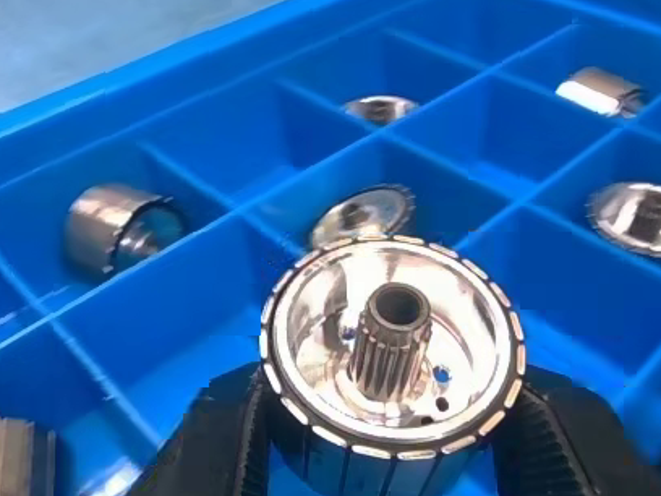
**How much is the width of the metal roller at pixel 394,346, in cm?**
Around 4 centimetres, I'd say.

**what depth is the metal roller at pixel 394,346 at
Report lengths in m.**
0.08 metres, roughly.

